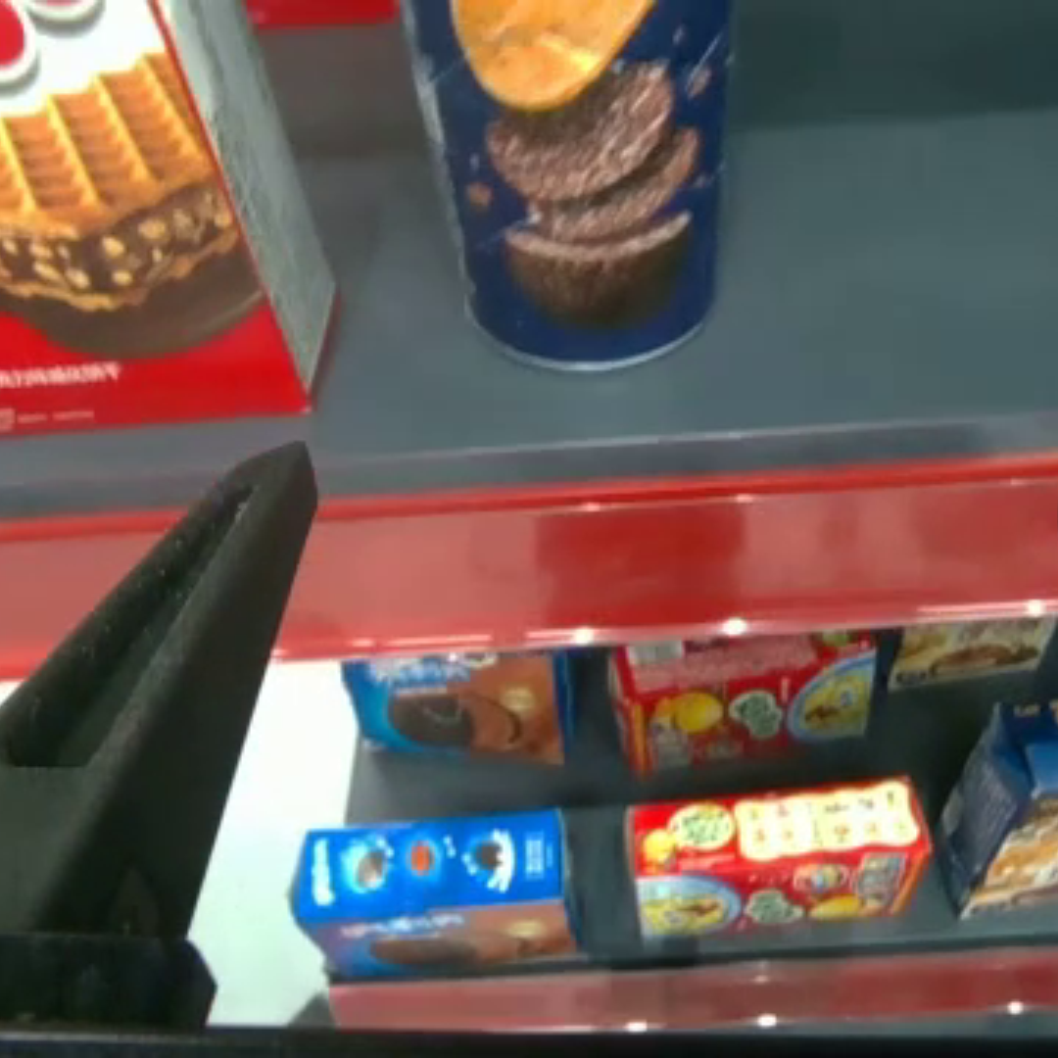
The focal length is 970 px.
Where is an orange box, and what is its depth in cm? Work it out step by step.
Location: (783, 856)
Edges: (637, 874), (926, 842)
Size in pixels = sqrt((926 - 637)^2 + (874 - 842)^2) = 291 px
Actual size: about 14.3 cm
Depth = focal length * actual size / size in pixels = 970 * 14.3 / 291 = 47.7 cm
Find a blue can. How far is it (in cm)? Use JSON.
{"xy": [574, 86], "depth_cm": 18.8}
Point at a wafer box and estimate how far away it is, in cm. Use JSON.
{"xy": [1, 166], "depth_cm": 18.6}
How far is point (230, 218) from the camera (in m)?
0.198
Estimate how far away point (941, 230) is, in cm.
26.3
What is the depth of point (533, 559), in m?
0.224
